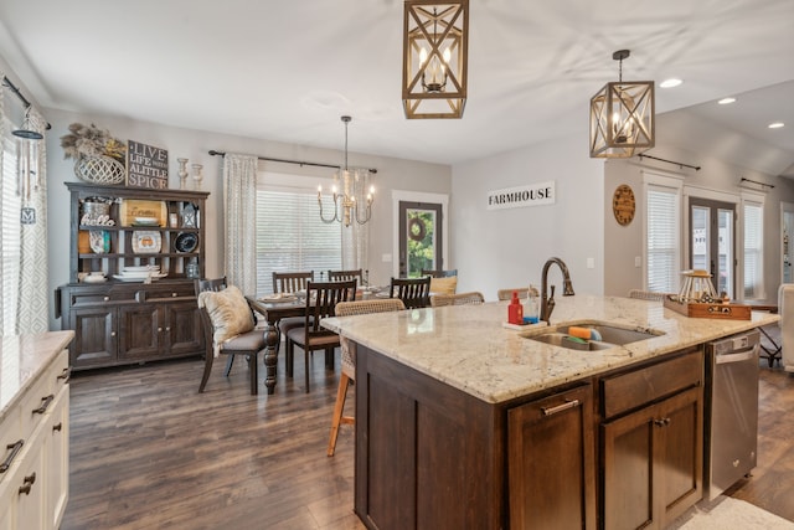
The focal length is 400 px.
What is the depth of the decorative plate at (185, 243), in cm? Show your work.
Edges: (174, 242), (198, 242)
Physical size ≈ 28.2 cm
Size in the image = 198 - 174 = 24 px
Depth = focal length * physical size / size in the image = 400 * 28.2 / 24 = 470.0 cm
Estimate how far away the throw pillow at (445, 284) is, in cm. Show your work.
Edges: (430, 286), (457, 284)
Physical size ≈ 33.4 cm
Size in the image = sqrt((457 - 430)^2 + (286 - 284)^2) = 27 px
Depth = focal length * physical size / size in the image = 400 * 33.4 / 27 = 494.8 cm
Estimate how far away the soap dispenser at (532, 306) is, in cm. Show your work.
Edges: (532, 285), (531, 324)
Physical size ≈ 21.8 cm
Size in the image = sqrt((532 - 531)^2 + (324 - 285)^2) = 39 px
Depth = focal length * physical size / size in the image = 400 * 21.8 / 39 = 223.6 cm
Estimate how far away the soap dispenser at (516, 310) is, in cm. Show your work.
Edges: (515, 290), (515, 325)
Physical size ≈ 16.4 cm
Size in the image = 325 - 290 = 35 px
Depth = focal length * physical size / size in the image = 400 * 16.4 / 35 = 187.4 cm
